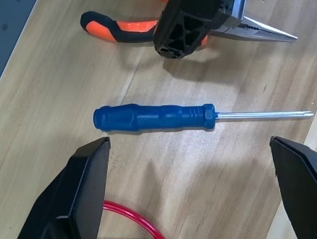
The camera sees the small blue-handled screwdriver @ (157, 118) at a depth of 209mm.
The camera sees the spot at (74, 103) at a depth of 238mm.
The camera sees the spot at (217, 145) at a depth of 204mm.
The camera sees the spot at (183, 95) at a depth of 217mm.
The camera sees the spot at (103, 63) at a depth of 237mm.
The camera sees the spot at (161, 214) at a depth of 207mm.
